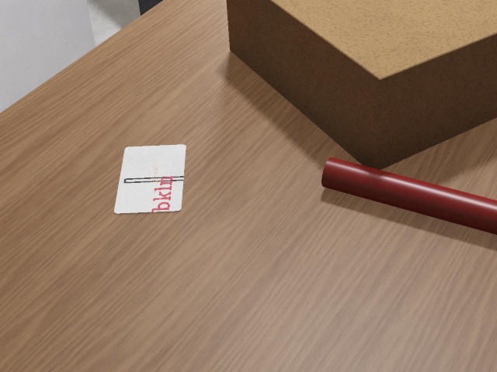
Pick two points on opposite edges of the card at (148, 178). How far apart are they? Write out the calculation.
True size ≈ 5.4 cm
Edges: (120, 176), (182, 181)
Apparent size = √((182 − 120)² + (181 − 176)²) = 62 px
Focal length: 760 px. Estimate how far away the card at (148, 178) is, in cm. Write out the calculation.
Depth = focal length × true size ÷ apparent size = 760 × 5.4 ÷ 62 = 66.2 cm
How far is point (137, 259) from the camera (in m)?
0.572
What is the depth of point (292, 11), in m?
0.656
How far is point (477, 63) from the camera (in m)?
0.624
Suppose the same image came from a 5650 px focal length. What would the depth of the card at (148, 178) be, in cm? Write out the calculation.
Depth = focal length × true size ÷ apparent size = 5650 × 5.4 ÷ 62 = 492.1 cm
